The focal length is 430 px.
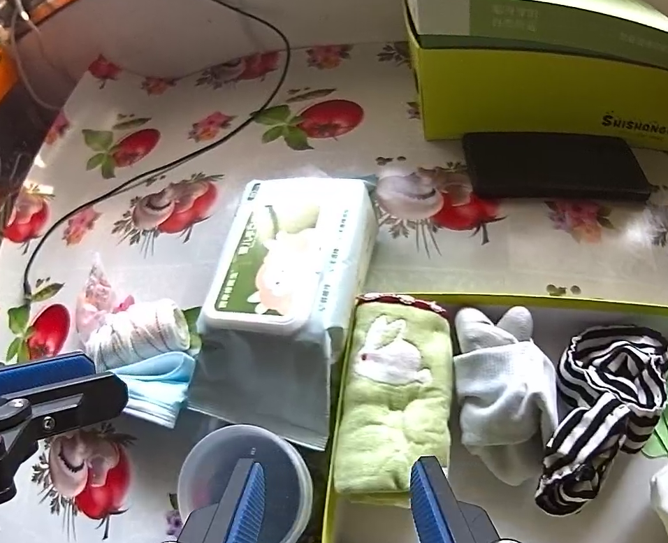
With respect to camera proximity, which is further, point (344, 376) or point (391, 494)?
point (344, 376)

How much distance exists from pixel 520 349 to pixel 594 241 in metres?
0.148

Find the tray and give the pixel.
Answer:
(498,522)

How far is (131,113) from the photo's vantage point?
524mm

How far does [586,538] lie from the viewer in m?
0.178

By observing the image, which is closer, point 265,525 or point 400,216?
point 265,525

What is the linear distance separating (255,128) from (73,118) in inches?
10.76

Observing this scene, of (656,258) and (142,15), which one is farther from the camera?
(142,15)

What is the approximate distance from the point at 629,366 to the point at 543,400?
7.2cm

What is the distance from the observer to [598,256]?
0.914ft

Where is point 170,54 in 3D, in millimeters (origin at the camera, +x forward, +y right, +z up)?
(521, -222, 317)

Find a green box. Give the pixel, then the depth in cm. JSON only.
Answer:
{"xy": [559, 100], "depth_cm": 31.6}

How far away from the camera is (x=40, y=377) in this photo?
15.3 centimetres

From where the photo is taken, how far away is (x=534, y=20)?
0.852 feet

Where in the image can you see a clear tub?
(284, 503)

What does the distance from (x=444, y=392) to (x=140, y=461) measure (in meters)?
0.218

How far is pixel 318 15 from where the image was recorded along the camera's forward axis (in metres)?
0.463

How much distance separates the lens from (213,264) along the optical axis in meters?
0.345

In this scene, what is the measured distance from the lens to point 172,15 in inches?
18.36

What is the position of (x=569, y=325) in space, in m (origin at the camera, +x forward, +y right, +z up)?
(0.237, 0.146, -0.027)

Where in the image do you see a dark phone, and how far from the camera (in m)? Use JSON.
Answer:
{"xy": [557, 167], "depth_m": 0.322}
